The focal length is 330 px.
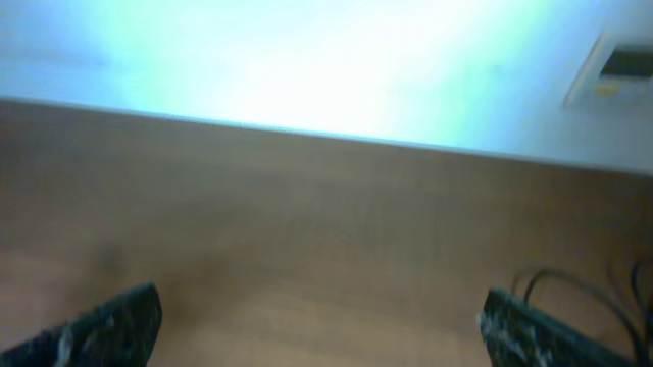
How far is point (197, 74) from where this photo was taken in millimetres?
750

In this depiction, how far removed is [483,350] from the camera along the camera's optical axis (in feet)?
1.368

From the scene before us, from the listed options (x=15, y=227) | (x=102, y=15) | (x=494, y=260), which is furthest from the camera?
(x=102, y=15)

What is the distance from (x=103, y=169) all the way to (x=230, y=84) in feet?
1.038

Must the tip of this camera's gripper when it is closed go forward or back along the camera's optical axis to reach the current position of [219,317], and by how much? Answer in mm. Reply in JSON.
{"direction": "forward", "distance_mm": 350}

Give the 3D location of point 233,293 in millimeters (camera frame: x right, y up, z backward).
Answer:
(-129, -157, -470)

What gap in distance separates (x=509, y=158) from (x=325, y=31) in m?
0.458

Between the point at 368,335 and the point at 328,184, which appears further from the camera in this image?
the point at 328,184

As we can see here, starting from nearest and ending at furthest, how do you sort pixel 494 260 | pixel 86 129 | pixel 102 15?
pixel 494 260
pixel 102 15
pixel 86 129

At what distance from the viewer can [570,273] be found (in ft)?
1.628

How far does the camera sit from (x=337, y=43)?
2.109 ft

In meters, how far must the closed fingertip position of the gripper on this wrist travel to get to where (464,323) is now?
0.424

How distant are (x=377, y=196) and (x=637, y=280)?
406 mm

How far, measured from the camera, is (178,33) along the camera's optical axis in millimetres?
689

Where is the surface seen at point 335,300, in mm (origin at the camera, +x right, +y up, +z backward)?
(16, -165, -464)

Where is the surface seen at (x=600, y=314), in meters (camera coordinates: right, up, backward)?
(0.381, -0.181, -0.451)

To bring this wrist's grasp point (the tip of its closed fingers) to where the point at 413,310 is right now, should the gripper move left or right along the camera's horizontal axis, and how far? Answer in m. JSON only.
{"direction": "right", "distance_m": 0.124}

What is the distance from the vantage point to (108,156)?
687mm

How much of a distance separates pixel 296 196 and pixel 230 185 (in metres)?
0.131

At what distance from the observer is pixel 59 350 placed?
0.060 m

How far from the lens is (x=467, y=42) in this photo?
23.54 inches

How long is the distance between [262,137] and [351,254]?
1.163 ft

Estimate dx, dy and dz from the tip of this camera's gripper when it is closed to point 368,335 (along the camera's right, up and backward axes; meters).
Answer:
(0.059, -0.165, -0.335)

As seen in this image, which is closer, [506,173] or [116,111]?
[506,173]

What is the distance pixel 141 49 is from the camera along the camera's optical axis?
0.732m

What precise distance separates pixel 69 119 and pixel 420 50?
2.662 ft

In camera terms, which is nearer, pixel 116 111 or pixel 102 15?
pixel 102 15
